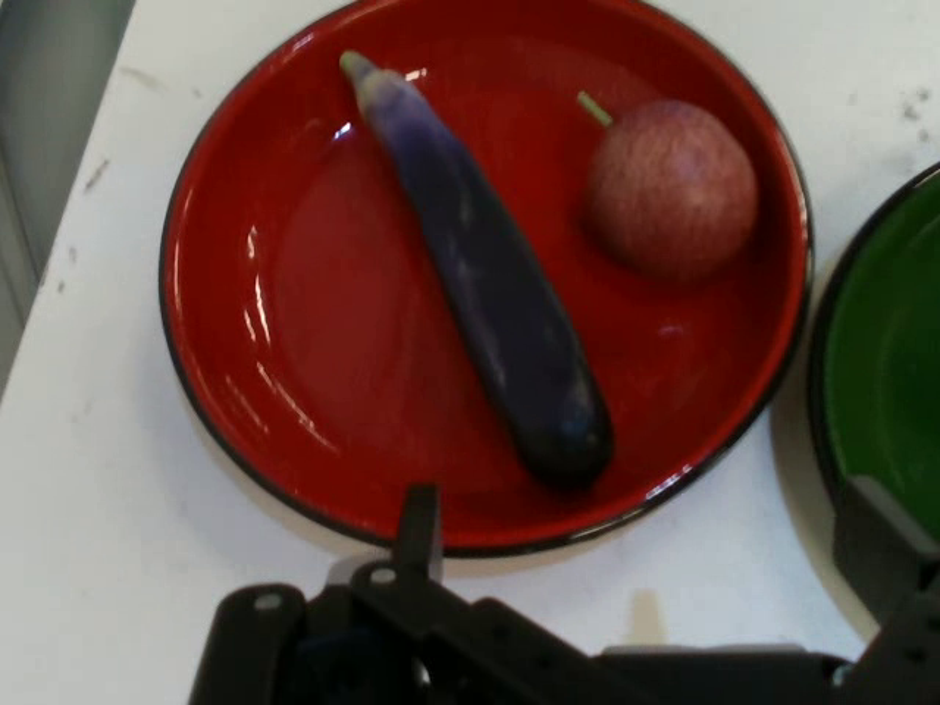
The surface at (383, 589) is 20.3cm above the work surface.
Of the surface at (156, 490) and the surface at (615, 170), the surface at (615, 170) is higher.
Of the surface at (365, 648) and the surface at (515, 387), the surface at (515, 387) is lower.
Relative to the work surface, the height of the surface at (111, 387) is 0.0cm.
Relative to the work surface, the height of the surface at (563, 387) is 4.0cm.
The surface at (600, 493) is 1.8cm above the work surface.
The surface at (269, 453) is 2.7cm above the work surface.
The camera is 32.9cm above the work surface.
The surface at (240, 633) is 21.3cm above the work surface.
